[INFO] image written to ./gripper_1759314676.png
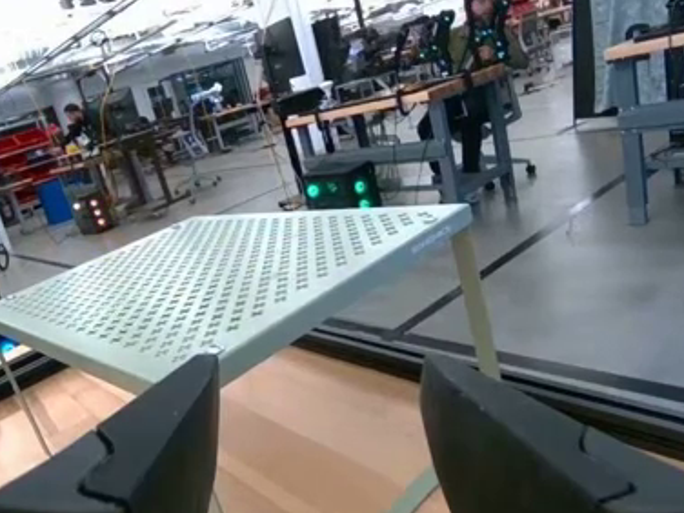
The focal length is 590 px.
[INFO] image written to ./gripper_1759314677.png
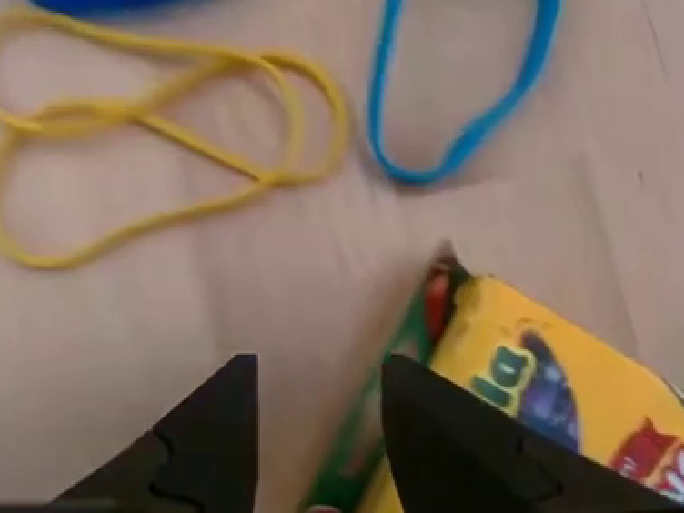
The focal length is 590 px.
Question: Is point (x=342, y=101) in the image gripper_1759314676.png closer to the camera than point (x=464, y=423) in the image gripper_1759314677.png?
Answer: No.

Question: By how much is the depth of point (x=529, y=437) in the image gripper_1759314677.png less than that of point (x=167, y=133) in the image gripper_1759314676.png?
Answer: 4.61 meters.

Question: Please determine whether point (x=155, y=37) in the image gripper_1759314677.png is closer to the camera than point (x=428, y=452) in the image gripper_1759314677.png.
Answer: No.

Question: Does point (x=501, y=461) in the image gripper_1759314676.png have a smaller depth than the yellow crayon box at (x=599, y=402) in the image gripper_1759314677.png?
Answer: Yes.

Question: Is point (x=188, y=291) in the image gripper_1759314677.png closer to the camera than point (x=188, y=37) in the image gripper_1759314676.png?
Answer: Yes.

